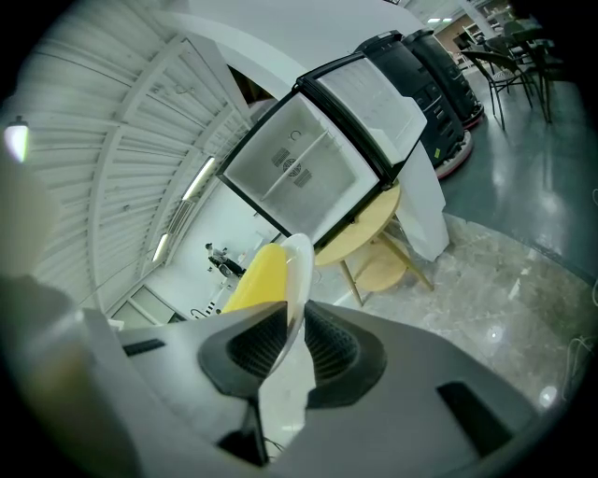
the surface at (180,306) depth value = 381.5 centimeters
the surface at (189,284) depth beyond the surface at (397,220) = 314.6 centimeters
the surface at (415,218) depth (from camera) = 64.3 centimeters
measured depth of the surface at (211,180) = 330.1 centimeters
the surface at (242,153) camera range = 41.4 centimeters
the surface at (369,322) depth from viewpoint = 7.0 centimeters
